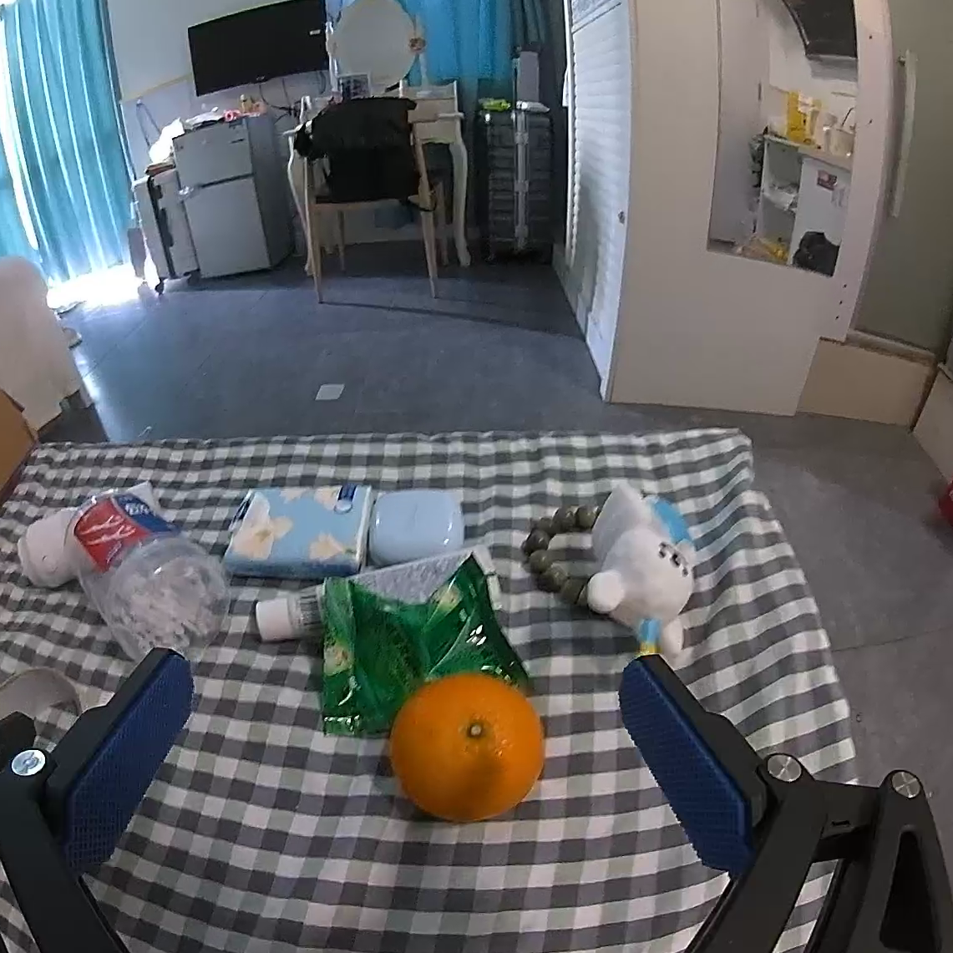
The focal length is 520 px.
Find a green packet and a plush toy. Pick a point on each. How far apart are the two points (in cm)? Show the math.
Green packet: pixel (382, 644), depth ≈ 21.1 cm
Plush toy: pixel (642, 542), depth ≈ 19.8 cm
Gap in the image plane ≈ 11.6 cm
Depth gap = 21.1 - 19.8 = 1.3 cm
Distance = √(gap in the image plane² + depth gap²) = √(11.6² + 1.3²) = 11.7 cm
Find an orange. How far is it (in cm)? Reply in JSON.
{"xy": [466, 738], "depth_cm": 15.7}
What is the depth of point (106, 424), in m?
1.427
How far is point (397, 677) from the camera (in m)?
0.208
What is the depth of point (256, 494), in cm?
28.3
